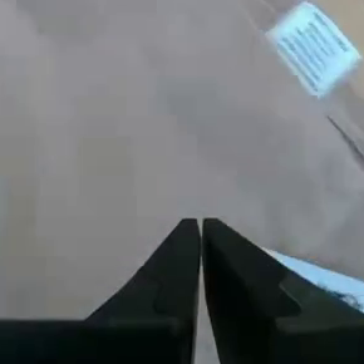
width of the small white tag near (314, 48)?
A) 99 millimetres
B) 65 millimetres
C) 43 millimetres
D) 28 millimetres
D
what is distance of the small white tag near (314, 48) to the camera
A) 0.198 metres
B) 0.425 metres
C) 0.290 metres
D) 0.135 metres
D
